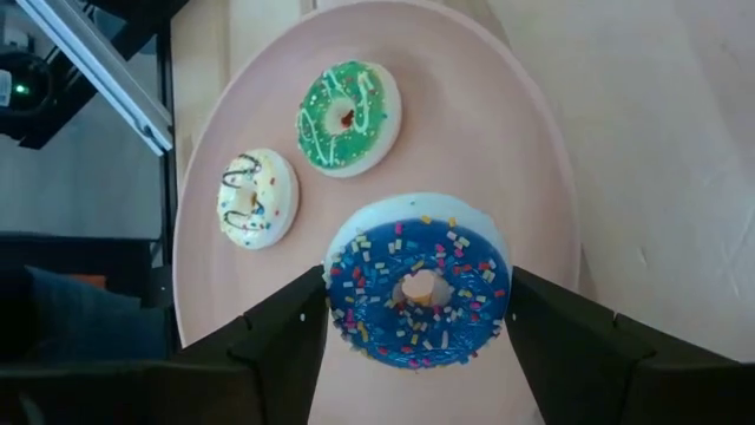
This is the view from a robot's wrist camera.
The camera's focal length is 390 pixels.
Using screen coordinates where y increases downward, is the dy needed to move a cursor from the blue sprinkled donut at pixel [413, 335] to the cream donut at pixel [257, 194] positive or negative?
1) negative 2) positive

1)

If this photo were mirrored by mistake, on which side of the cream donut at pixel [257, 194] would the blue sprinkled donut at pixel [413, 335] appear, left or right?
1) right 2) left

2)

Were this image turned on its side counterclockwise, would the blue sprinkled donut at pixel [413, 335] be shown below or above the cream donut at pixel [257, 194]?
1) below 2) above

2)

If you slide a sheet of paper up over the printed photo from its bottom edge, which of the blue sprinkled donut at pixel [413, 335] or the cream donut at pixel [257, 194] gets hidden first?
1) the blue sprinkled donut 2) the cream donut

1)

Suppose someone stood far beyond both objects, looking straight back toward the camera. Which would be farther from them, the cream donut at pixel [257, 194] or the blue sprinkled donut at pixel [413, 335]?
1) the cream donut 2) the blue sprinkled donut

2)

